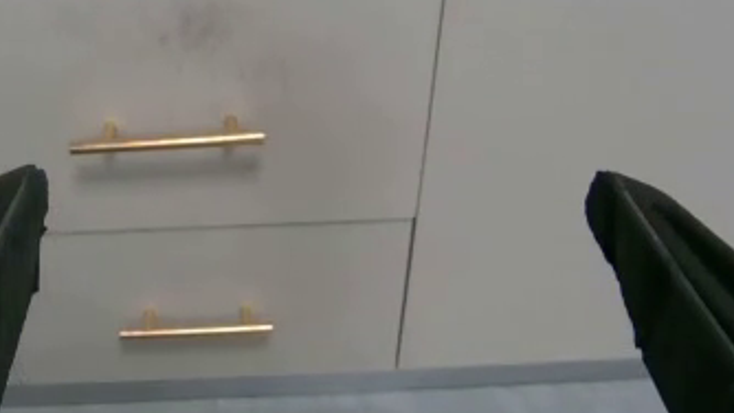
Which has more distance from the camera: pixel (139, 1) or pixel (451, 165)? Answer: Pixel (451, 165)
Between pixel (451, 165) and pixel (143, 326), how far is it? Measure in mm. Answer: About 346 millimeters
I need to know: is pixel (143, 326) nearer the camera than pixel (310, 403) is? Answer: Yes
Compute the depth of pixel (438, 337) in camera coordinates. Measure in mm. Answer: About 777 millimeters
